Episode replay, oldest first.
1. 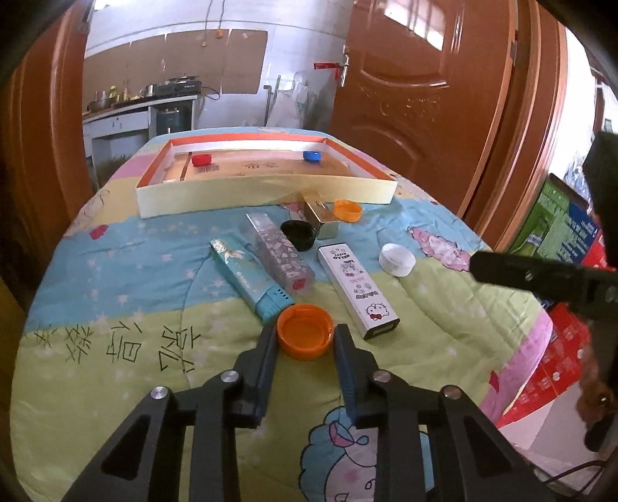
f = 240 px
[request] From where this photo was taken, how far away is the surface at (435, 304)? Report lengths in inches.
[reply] 6.6
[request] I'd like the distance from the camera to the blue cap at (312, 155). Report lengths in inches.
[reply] 13.5
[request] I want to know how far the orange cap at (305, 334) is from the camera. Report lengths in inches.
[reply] 4.8
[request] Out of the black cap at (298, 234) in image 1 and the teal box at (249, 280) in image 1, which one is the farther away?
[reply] black cap
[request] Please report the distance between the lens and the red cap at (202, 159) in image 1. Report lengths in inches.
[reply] 11.4
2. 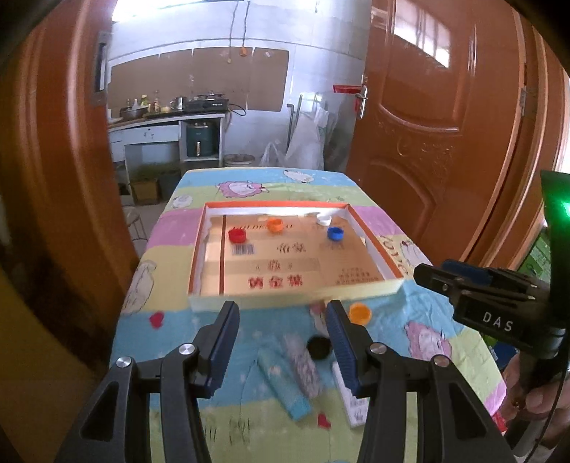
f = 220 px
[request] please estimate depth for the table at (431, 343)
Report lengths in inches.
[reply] 9.1
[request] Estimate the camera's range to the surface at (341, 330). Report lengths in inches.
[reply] 3.5
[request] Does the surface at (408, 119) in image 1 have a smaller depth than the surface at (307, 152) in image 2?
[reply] Yes.
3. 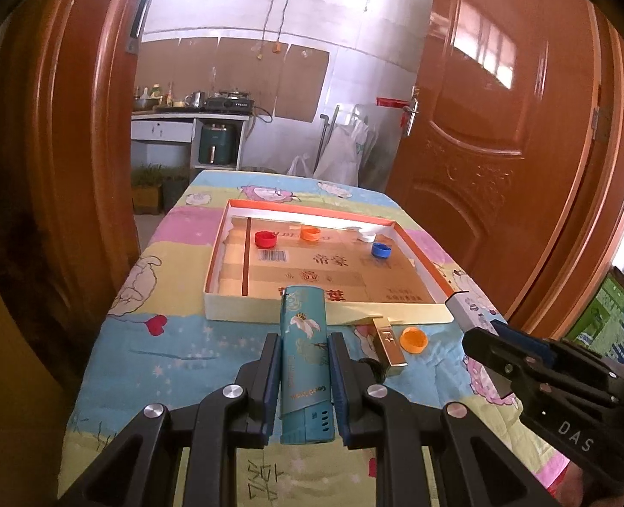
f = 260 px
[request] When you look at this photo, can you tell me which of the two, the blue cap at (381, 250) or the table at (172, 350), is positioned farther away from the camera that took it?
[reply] blue cap
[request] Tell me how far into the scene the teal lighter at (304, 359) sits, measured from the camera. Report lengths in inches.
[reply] 4.3
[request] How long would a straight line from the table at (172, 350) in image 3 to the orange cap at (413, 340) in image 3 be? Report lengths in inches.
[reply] 9.2
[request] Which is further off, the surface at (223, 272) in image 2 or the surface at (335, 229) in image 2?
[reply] surface at (335, 229) in image 2
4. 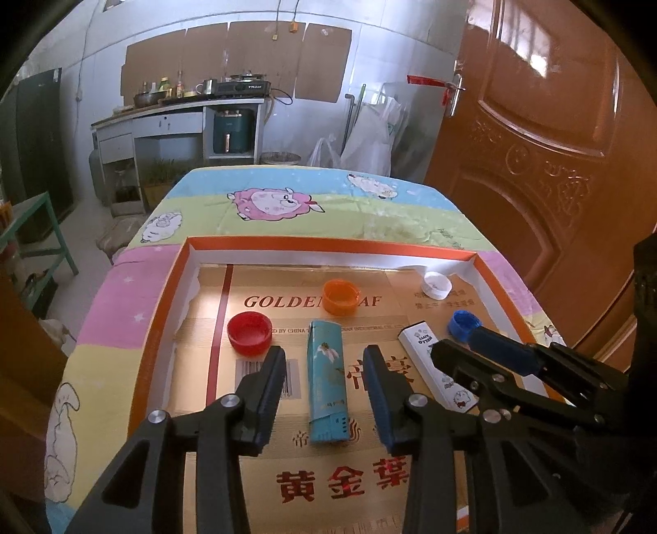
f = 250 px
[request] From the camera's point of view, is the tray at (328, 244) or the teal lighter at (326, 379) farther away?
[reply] tray
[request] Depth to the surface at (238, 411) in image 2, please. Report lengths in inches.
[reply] 6.1
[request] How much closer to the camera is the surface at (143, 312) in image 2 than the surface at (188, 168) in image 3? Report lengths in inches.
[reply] 58.9
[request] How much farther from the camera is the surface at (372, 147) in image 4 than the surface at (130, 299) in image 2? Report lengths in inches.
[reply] 37.0
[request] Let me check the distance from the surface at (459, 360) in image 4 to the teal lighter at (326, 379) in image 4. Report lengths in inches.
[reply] 3.0
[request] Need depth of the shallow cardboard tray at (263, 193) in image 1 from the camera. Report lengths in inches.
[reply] 8.8
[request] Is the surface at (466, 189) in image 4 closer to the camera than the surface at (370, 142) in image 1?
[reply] Yes.
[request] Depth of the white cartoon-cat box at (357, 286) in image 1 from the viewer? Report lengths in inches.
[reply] 6.0
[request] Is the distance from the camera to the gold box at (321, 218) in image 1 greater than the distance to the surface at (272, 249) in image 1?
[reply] Yes.
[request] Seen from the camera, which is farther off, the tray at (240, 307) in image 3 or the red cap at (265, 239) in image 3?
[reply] red cap
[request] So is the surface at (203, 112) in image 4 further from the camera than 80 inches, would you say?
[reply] No.
